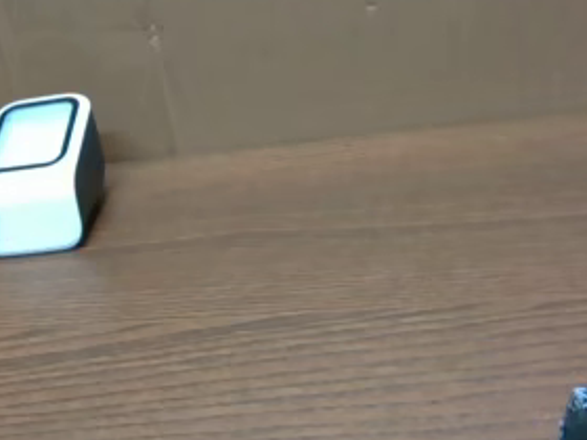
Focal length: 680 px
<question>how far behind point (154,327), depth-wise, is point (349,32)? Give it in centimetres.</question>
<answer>16.2</answer>
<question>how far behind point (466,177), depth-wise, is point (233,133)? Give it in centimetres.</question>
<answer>10.2</answer>
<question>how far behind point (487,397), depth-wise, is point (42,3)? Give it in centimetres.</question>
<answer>24.1</answer>
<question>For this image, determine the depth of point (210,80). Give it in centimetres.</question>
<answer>61.0</answer>
